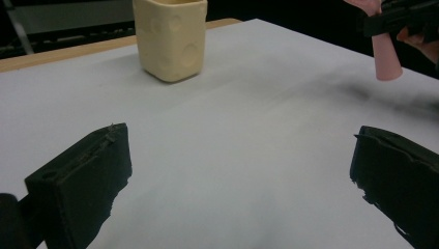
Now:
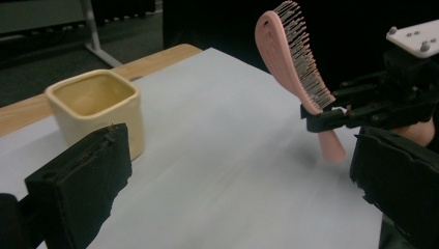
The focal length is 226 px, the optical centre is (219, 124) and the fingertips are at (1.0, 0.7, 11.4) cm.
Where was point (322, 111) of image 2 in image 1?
[381, 11]
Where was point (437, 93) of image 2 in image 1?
out of view
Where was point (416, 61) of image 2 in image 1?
out of view
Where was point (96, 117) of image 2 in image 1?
[174, 7]
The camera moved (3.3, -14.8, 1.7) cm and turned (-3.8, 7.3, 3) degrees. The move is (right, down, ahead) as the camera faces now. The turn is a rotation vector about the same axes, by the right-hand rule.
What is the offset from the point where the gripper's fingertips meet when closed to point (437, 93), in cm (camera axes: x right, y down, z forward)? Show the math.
Same point in image 1: out of view, so can't triangulate
Depth by eye: about 22.9 cm
Right of the camera: about 22.3 cm
Down from the camera: about -3.2 cm
From the fingertips = (right, down, depth) - fingertips = (22.3, -3.2, 22.9) - (1.0, 0.7, 11.4) = (21.3, -3.9, 11.5) cm
Is that point where the fingertips would close? no
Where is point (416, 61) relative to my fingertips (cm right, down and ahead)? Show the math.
Same point in image 1: out of view, so can't triangulate
Depth by eye: about 21.8 cm
Right of the camera: about 19.3 cm
Down from the camera: about -6.2 cm
From the fingertips = (right, down, depth) - fingertips = (19.3, -6.2, 21.8) - (1.0, 0.7, 11.4) = (18.3, -6.9, 10.4) cm
Is that point where the fingertips would close? no
